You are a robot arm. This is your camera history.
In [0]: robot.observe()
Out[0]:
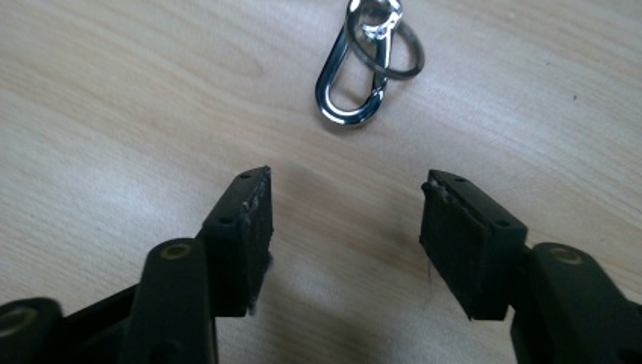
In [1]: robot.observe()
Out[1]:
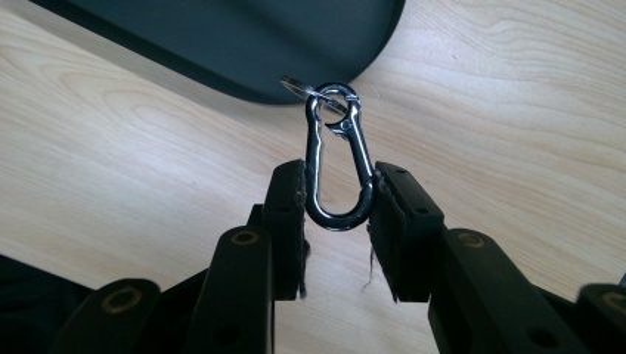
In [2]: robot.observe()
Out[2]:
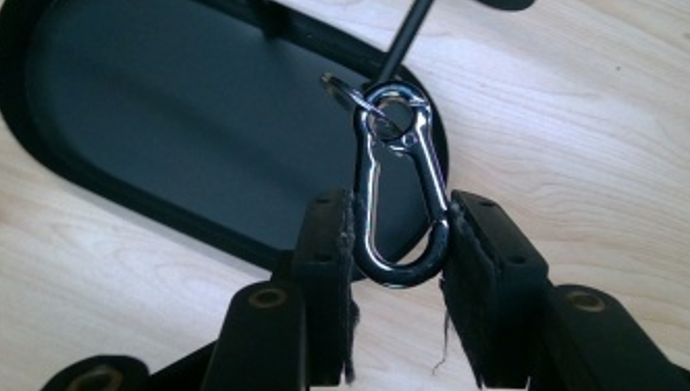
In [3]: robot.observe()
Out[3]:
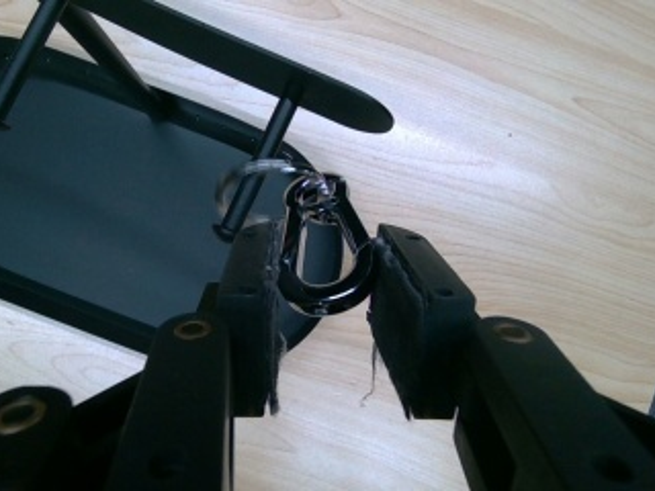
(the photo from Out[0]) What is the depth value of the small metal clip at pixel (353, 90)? Close to 4.6 inches.
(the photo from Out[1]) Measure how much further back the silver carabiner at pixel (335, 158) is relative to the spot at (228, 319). by 7.0 inches
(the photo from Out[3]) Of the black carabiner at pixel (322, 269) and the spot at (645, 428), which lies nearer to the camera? Should be the spot at (645, 428).
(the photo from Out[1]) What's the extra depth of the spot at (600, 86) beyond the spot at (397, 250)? The gap is 5.7 inches.
